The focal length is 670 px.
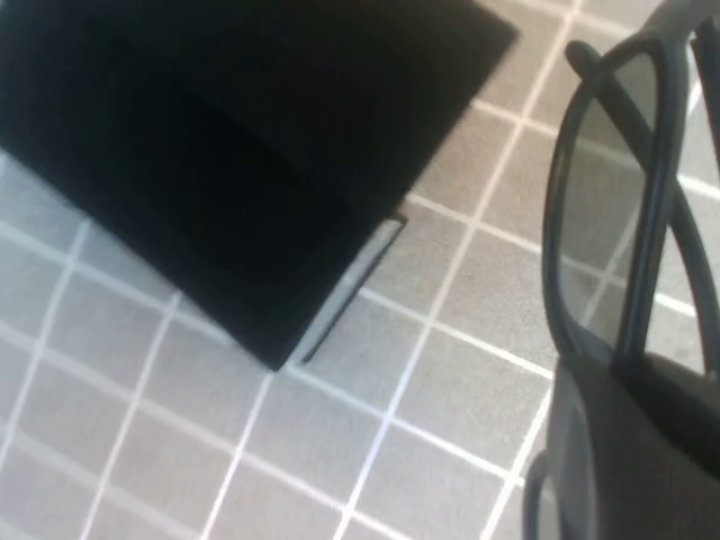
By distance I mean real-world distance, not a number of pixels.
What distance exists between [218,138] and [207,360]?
0.088m

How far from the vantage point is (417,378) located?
0.246m

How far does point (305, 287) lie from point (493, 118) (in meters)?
0.091

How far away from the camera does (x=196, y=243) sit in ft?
0.763

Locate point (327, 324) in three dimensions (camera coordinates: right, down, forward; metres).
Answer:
(-0.008, 0.017, 0.247)

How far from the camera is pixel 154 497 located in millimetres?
273

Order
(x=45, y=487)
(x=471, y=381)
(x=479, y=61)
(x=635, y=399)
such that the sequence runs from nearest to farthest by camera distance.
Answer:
(x=635, y=399)
(x=479, y=61)
(x=471, y=381)
(x=45, y=487)

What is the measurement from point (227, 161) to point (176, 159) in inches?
0.82

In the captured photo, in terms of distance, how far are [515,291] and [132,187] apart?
14.1 centimetres

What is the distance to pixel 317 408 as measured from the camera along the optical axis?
0.255 metres

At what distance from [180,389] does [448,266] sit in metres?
0.116

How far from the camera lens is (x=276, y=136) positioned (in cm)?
21.9

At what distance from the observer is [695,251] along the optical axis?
0.223 m

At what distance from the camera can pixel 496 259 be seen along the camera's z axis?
0.239 meters

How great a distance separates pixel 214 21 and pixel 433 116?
8.3 centimetres

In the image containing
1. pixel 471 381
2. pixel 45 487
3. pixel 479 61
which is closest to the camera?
pixel 479 61

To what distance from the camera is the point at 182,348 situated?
0.268 metres

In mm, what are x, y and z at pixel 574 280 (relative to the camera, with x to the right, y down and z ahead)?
(76, 1, 230)

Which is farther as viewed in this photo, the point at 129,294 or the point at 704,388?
the point at 129,294

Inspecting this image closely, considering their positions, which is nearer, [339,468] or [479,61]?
[479,61]

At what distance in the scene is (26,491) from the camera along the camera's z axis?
11.30 inches

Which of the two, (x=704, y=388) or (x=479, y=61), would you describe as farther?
(x=479, y=61)

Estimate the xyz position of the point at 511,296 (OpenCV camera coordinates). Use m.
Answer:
(0.056, 0.007, 0.238)
